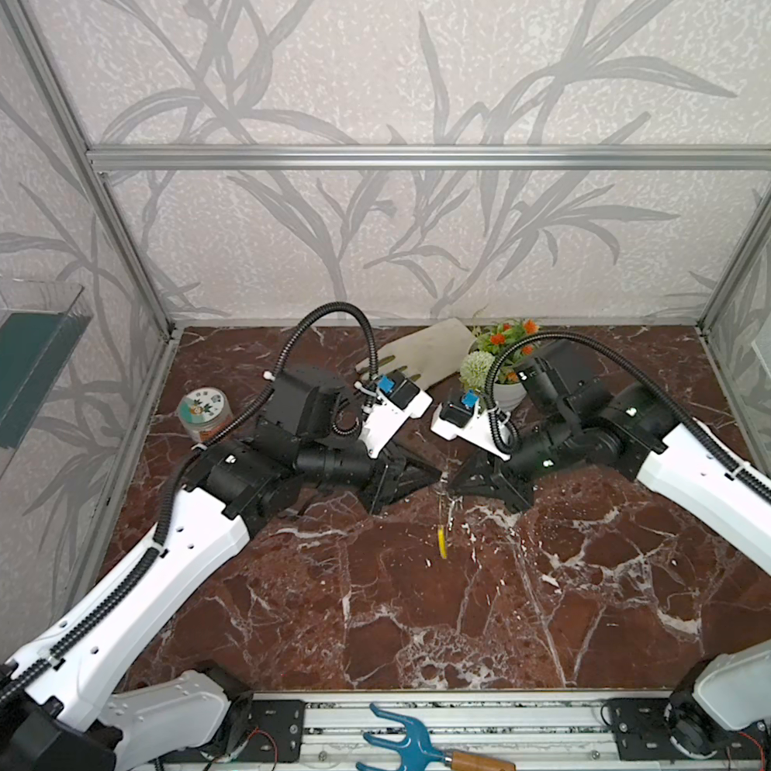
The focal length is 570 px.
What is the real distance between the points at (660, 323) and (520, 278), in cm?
35.3
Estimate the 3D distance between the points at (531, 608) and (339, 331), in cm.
68.1
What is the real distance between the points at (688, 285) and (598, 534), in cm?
60.4
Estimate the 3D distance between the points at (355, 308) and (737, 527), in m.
0.401
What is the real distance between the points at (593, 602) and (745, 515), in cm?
46.8
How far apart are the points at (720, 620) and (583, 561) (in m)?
0.208
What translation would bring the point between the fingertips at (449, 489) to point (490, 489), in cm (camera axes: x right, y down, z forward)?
4.7, -0.6, -2.4
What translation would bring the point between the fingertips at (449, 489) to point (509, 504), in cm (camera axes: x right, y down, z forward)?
6.2, 0.2, -6.9
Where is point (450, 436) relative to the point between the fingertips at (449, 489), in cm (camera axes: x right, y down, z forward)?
-0.4, -7.3, -6.9
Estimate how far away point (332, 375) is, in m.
0.590
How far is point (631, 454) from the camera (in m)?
0.517
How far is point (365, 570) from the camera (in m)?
0.896
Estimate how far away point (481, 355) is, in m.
0.961
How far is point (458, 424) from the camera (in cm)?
62.2
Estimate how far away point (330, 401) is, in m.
0.565
